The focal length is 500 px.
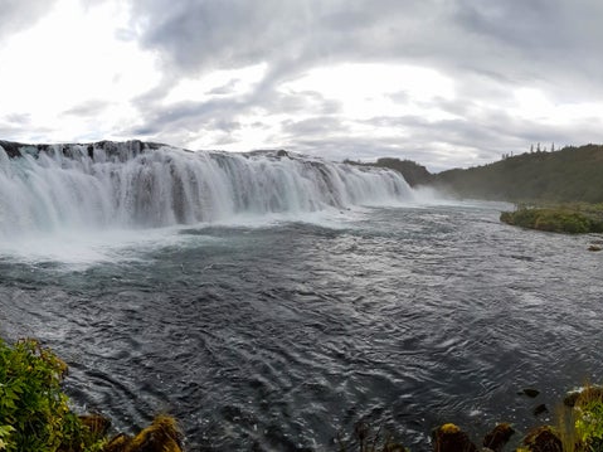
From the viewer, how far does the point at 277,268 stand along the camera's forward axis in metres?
15.8

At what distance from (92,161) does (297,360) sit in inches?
833

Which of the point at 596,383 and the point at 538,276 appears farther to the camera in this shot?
the point at 538,276

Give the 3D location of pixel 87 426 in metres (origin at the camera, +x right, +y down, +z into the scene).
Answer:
(-2.26, 2.11, 5.02)

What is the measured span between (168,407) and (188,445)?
0.88 metres

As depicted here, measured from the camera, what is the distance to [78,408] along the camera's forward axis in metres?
6.05

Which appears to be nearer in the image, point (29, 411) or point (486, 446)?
point (29, 411)

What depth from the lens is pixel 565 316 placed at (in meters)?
12.2

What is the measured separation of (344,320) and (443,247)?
1271cm

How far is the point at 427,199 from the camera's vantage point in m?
70.5

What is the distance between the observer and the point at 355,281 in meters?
14.6

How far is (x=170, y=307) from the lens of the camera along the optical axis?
10.8m

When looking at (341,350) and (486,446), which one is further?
(341,350)

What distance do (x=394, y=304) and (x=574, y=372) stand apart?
4.16m

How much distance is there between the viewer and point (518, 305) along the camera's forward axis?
42.6 ft

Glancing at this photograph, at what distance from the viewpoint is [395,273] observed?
52.8 feet

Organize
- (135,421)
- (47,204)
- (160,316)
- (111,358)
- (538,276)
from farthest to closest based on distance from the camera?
(47,204) > (538,276) > (160,316) > (111,358) > (135,421)

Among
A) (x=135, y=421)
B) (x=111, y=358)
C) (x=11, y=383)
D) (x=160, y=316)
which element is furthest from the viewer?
(x=160, y=316)

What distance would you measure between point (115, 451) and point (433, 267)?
46.2ft

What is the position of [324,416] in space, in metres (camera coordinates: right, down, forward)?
(0.26, 2.48, 6.69)

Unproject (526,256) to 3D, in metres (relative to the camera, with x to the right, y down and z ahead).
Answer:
(8.44, 1.16, 20.85)

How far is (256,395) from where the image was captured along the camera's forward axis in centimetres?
704

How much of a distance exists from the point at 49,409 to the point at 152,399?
2.56m
